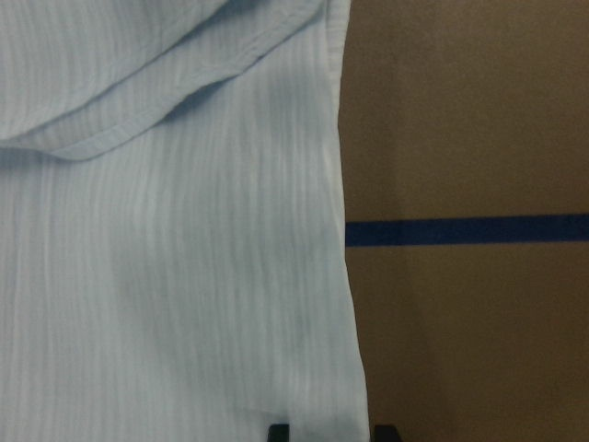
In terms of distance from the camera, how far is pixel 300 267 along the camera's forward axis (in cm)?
16.0

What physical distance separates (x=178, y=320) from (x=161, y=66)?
0.10m

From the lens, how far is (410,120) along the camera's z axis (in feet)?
0.53

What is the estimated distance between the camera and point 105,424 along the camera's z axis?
17.6 cm

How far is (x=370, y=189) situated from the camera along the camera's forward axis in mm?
164

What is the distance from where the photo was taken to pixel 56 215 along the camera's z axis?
18.3 cm

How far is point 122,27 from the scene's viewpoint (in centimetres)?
17.5

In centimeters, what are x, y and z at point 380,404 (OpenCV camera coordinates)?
(3.3, 7.1, 16.4)

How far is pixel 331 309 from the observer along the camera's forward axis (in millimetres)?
158

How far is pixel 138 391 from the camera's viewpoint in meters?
0.17

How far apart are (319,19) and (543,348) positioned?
14.4 cm

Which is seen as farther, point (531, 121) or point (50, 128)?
point (50, 128)

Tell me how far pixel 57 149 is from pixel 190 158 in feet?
0.20

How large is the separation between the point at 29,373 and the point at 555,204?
22.3 centimetres

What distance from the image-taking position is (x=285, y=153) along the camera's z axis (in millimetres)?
158

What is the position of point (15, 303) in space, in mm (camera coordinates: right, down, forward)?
(-123, 37, 186)

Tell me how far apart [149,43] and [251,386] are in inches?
5.61

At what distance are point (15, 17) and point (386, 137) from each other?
0.17 meters

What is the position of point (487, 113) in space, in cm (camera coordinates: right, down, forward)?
(7.0, -3.9, 15.6)

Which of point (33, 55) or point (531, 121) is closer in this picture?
point (531, 121)

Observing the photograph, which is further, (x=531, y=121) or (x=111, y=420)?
(x=111, y=420)
